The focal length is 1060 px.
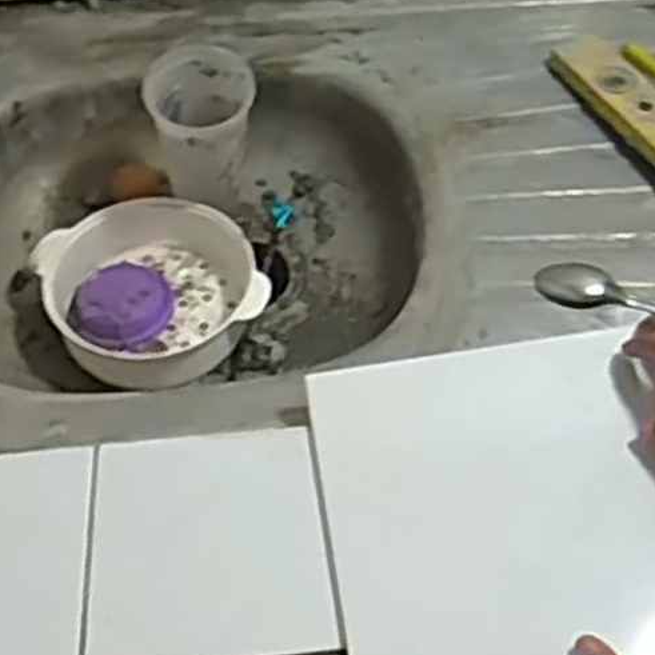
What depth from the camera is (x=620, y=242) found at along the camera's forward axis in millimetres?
847

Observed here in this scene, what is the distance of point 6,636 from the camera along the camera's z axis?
2.140 ft

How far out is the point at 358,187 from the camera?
3.356 feet

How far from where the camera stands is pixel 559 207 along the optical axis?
0.870 metres

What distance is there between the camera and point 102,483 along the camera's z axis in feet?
2.295

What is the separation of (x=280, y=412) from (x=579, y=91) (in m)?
0.409

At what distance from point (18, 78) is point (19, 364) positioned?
26.2cm

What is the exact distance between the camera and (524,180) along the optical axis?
2.903 ft

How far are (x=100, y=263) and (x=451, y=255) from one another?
33.0cm

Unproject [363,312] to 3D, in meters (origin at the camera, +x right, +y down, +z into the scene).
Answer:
(0.033, -0.015, 0.938)

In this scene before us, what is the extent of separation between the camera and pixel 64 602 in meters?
0.661

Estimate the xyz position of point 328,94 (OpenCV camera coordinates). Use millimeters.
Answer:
(2, -222, 979)

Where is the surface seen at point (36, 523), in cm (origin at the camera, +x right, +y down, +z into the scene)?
(-17.9, 11.8, 68.9)

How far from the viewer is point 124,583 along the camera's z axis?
670 mm

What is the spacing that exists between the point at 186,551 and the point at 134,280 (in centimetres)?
32.5

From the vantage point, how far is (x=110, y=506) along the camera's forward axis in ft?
2.274
